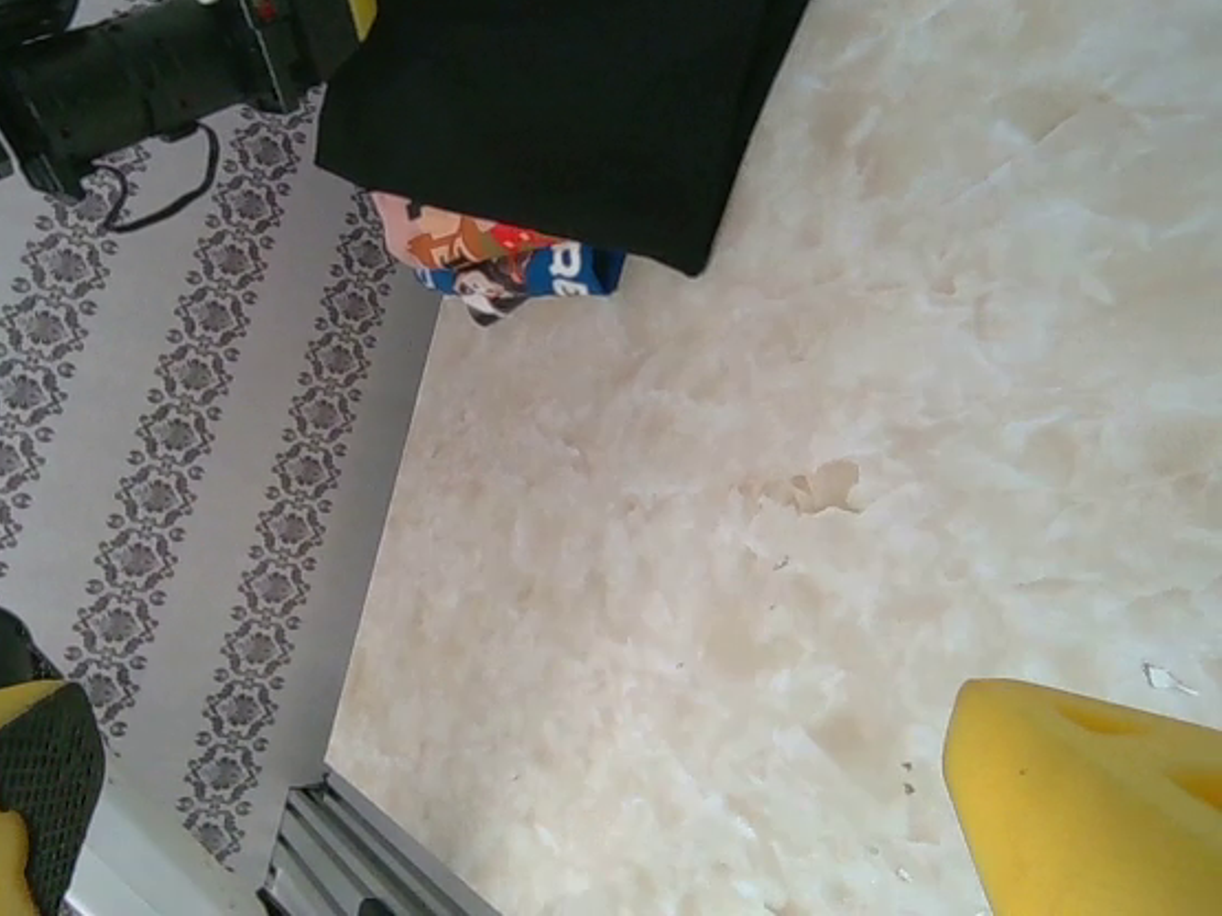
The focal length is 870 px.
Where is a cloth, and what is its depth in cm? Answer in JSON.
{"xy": [564, 69], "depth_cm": 51.6}
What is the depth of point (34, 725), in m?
0.083
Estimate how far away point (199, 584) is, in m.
0.816
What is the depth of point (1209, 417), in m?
0.298
